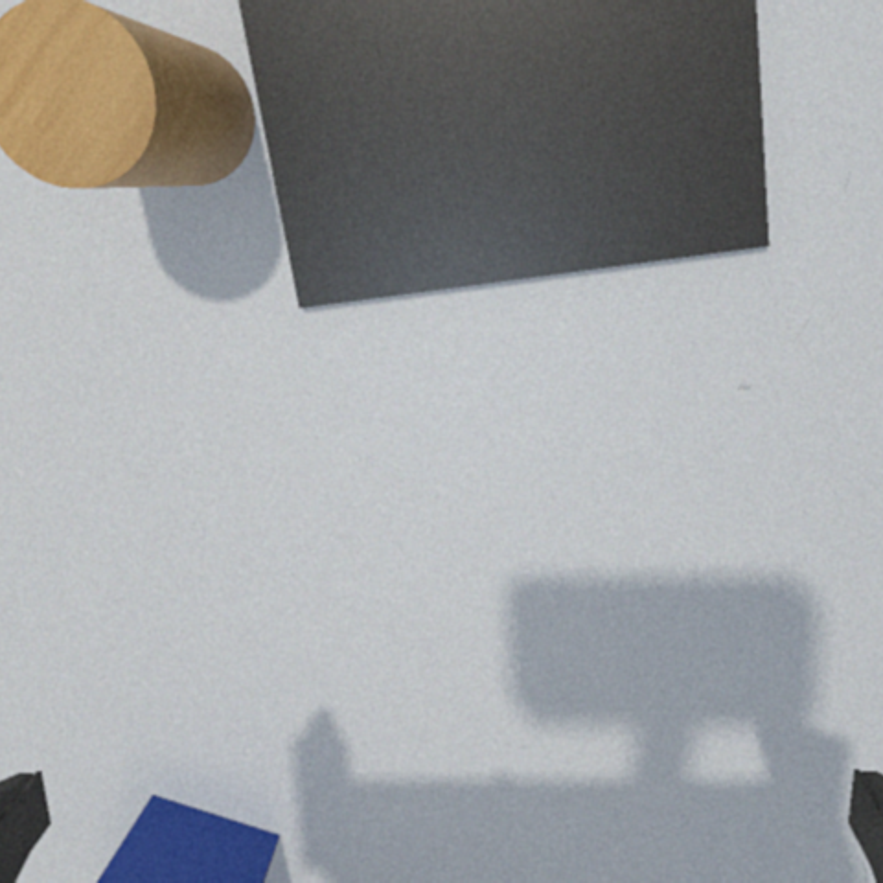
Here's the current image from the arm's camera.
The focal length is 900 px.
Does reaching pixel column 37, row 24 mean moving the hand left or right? For pixel column 37, row 24, it's left.
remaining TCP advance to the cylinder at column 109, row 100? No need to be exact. 58 millimeters ahead.
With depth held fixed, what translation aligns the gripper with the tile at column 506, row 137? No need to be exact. That's 7 millimeters to the right and 89 millimeters up.
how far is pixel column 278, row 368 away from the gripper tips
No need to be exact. 127 millimeters from the fingertips.
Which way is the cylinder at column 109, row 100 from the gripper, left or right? Going by the photo, left.
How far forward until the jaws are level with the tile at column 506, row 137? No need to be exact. Something like 107 millimeters.
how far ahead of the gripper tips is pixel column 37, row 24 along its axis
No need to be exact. Still 58 millimeters.
